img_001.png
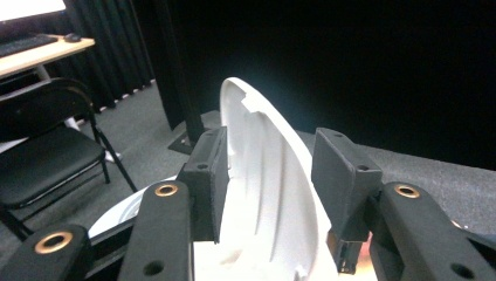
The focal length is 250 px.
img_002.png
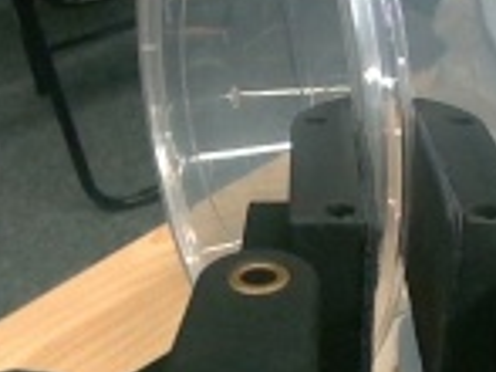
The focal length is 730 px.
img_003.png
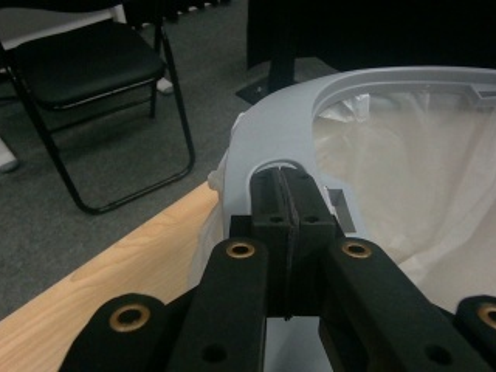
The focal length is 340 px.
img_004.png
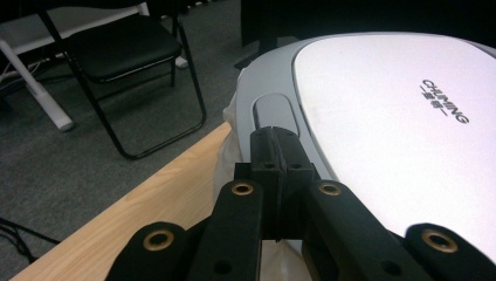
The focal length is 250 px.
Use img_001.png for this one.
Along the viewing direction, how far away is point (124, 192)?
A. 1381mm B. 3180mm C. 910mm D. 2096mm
A.
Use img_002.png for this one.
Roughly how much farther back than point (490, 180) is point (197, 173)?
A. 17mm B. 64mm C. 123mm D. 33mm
C.
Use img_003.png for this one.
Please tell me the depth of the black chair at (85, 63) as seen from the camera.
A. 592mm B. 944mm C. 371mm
B.
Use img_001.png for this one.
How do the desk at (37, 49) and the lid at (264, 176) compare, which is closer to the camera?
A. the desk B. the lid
B.
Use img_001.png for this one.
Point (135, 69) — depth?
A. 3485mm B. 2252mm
B.
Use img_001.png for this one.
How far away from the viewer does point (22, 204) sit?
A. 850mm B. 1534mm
A.
